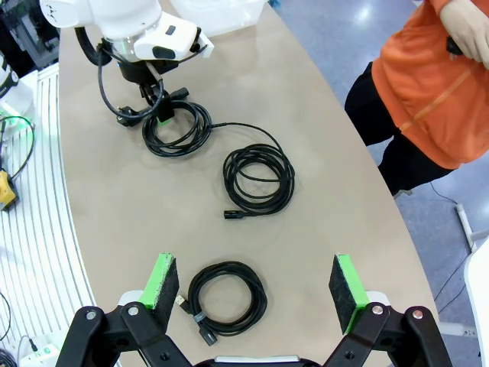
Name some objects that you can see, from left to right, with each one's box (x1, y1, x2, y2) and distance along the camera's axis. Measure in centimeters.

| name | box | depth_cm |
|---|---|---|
| coiled black cable | [142, 100, 212, 158] | 50.4 |
| coiled black cable | [176, 261, 267, 346] | 40.1 |
| coiled black cable | [212, 122, 295, 219] | 51.5 |

